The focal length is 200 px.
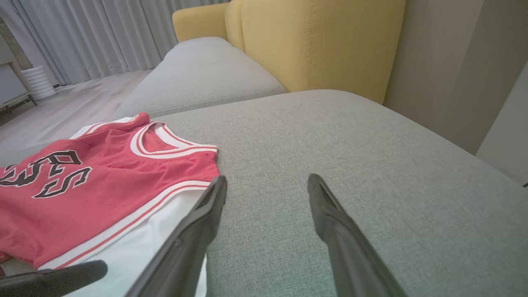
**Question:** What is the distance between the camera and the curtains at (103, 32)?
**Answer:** 2.77 m.

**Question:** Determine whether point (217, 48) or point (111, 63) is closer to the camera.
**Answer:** Point (217, 48).

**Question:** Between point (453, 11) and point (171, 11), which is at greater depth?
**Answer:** Point (171, 11).

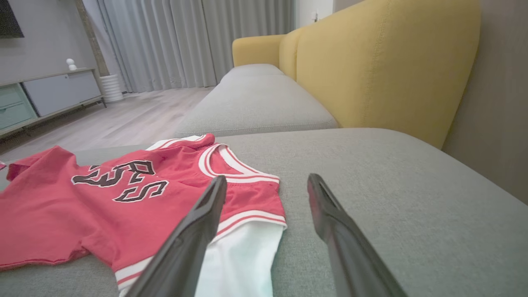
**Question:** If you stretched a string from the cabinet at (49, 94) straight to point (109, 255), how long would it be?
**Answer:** 2.63 m.

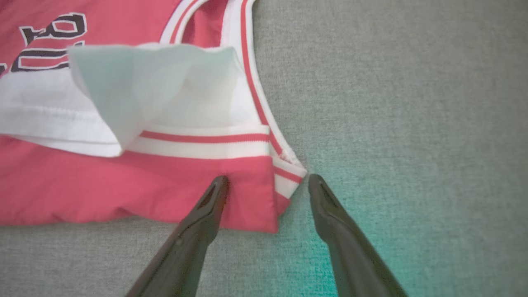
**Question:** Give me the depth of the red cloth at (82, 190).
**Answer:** 0.11 m.

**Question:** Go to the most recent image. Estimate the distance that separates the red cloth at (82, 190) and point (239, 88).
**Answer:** 0.11 m.

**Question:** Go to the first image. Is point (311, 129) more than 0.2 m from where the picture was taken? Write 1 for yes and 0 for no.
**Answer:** 1

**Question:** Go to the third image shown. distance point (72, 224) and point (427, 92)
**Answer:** 0.22 m.

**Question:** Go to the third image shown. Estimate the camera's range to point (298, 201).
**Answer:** 0.11 m.

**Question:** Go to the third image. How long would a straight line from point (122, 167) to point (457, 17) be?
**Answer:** 0.24 m.

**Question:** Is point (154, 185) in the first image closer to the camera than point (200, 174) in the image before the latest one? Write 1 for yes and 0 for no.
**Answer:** 1

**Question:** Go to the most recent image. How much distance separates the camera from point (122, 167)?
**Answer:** 0.12 m.

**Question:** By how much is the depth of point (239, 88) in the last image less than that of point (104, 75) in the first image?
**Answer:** 2.93 m.

